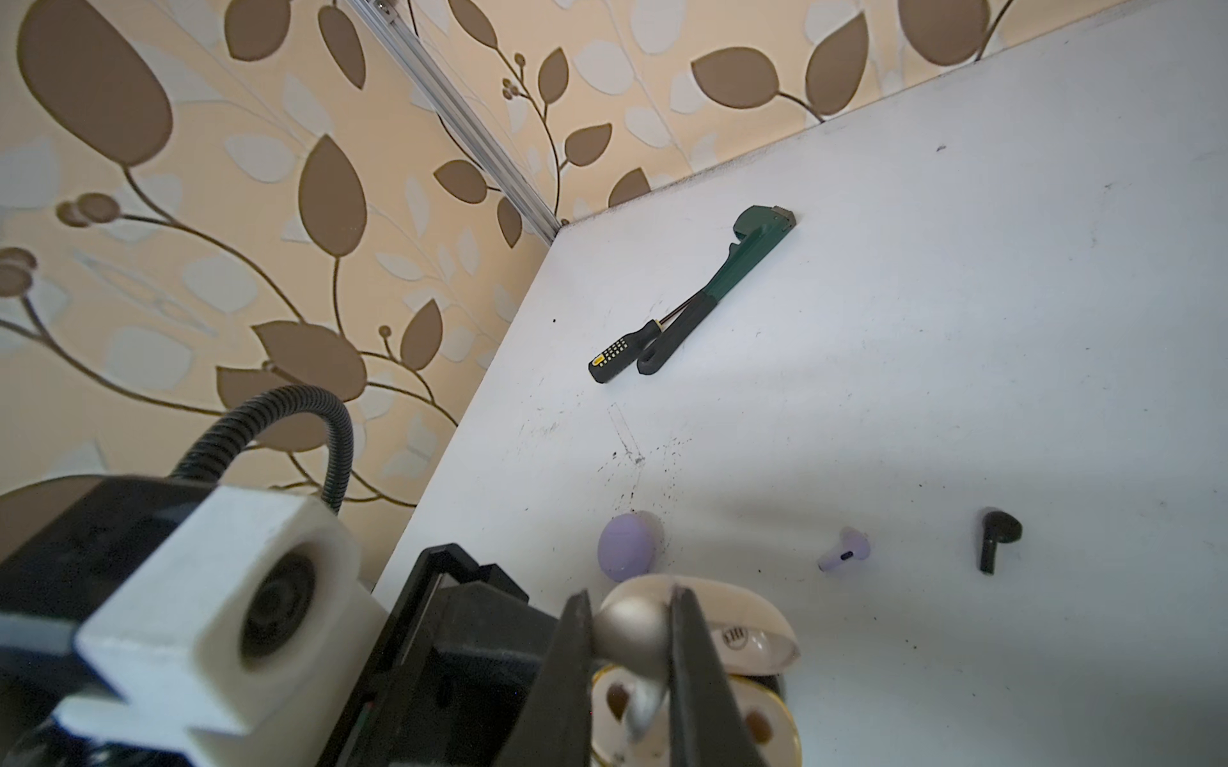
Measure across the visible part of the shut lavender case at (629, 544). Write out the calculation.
Real span ≈ 4.9 cm
Endpoints: (597, 556), (653, 537)
Span in the image = sqrt((653 - 597)^2 + (556 - 537)^2) = 59 px
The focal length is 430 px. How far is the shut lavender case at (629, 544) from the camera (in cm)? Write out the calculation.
Depth = focal length * real span / span in the image = 430 * 4.9 / 59 = 35.7 cm
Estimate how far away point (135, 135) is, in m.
0.446
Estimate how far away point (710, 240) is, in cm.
53.9
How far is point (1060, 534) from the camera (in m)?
0.224
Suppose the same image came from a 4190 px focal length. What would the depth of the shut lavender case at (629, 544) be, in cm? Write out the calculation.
Depth = focal length * real span / span in the image = 4190 * 4.9 / 59 = 348.0 cm
